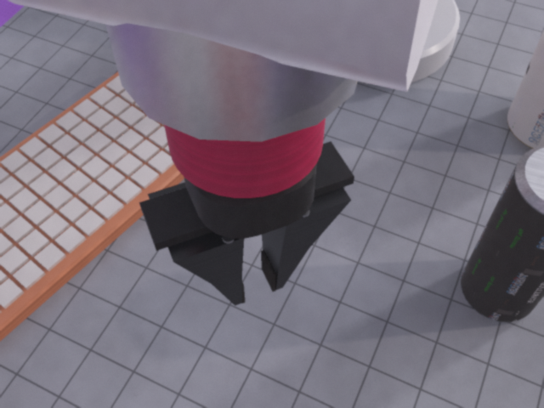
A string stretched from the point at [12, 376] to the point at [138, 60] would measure 32 centimeters.
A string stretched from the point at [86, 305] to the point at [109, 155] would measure 13 centimeters.
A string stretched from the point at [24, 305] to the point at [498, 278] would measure 32 centimeters.
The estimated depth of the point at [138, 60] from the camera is 16 centimeters.
